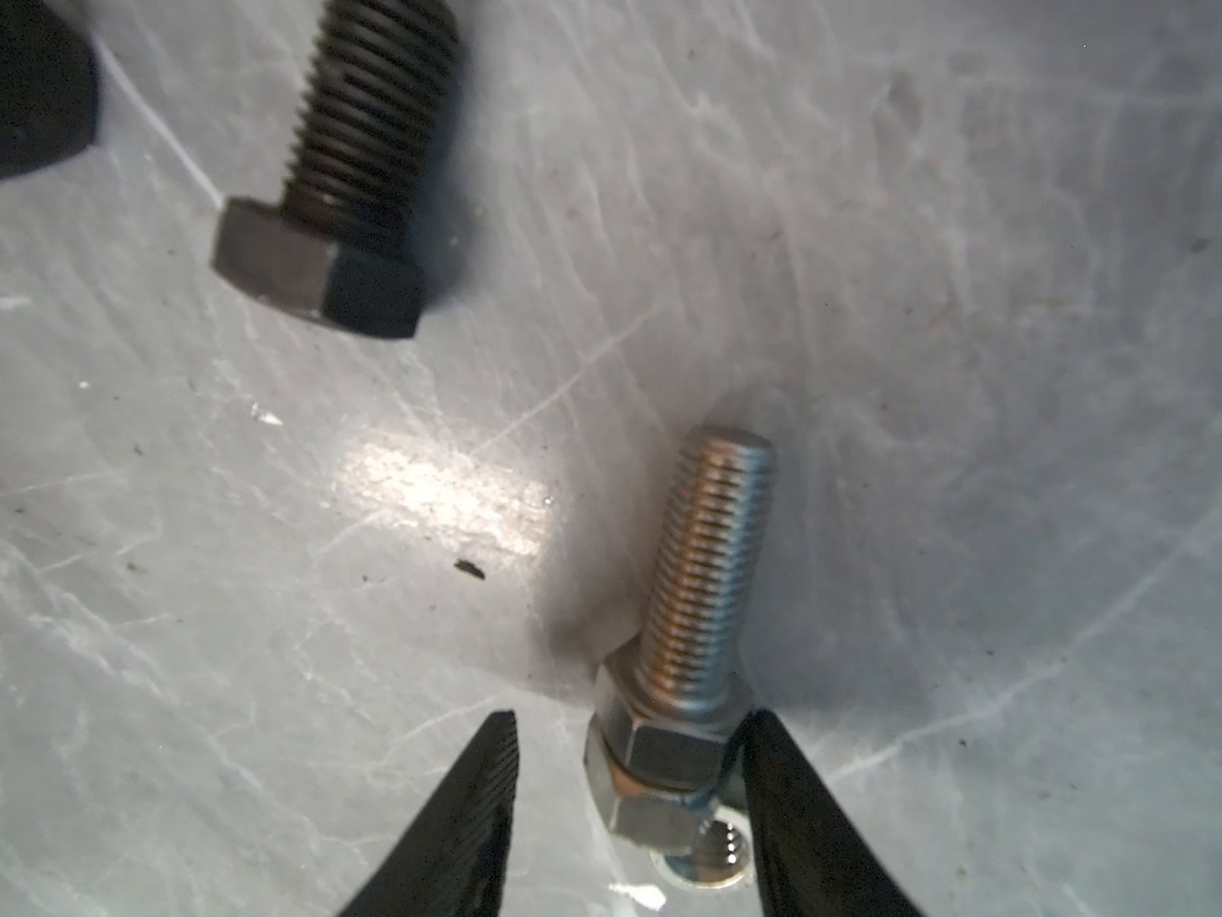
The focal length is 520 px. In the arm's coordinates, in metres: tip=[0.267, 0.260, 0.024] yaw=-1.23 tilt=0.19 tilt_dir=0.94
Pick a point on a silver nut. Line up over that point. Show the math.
Silver nut: at (670, 746)
Where the gripper would land: (625, 739)
Gap right in the picture ≈ 0.008 m
Gap up in the picture ≈ 0.012 m
Picture right, in the arm's axes = (cos(yaw), sin(yaw)) = (cos(-1.23), sin(-1.23)) = (0.334, -0.942)
Picture up, in the arm's axes = (-sin(yaw), cos(yaw)) = (0.942, 0.334)
Move = gap right × picture right + gap up × picture up = 0.008 × (0.334, -0.942) + 0.012 × (0.942, 0.334) = (0.014, -0.004) m
New position = tip + move = (0.267, 0.260) + (0.014, -0.004) = (0.281, 0.256) m
Distance to move = √(0.014² + (-0.004)²) = 0.015 m
Lined up already (within 0.02 m)? 0.015 < 0.02, so yes
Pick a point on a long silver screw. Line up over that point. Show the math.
Long silver screw: at (725, 463)
Where the gripper would land: (625, 739)
Gap right in the picture ≈ 0.015 m
Gap up in the picture ≈ 0.051 m
Picture right, in the arm's axes = (cos(yaw), sin(yaw)) = (cos(-1.23), sin(-1.23)) = (0.334, -0.942)
Picture up, in the arm's axes = (-sin(yaw), cos(yaw)) = (0.942, 0.334)
Move = gap right × picture right + gap up × picture up = 0.015 × (0.334, -0.942) + 0.051 × (0.942, 0.334) = (0.053, 0.003) m
New position = tip + move = (0.267, 0.260) + (0.053, 0.003) = (0.320, 0.263) m
Distance to move = √(0.053² + 0.003²) = 0.053 m
Lined up already (within 0.02 m)? 0.053 ≥ 0.02, so no
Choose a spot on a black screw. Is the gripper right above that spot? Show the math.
Black screw: at (313, 256)
Where the gripper would land: (625, 739)
Gap right in the picture ≈ -0.035 m
Gap up in the picture ≈ 0.078 m
Picture right, in the arm's axes = (cos(yaw), sin(yaw)) = (cos(-1.23), sin(-1.23)) = (0.334, -0.942)
Picture up, in the arm's axes = (-sin(yaw), cos(yaw)) = (0.942, 0.334)
Move = gap right × picture right + gap up × picture up = -0.035 × (0.334, -0.942) + 0.078 × (0.942, 0.334) = (0.062, 0.059) m
New position = tip + move = (0.267, 0.260) + (0.062, 0.059) = (0.329, 0.319) m
Distance to move = √(0.062² + 0.059²) = 0.086 m
Lined up (within 0.02 m)? 0.086 ≥ 0.02, so no
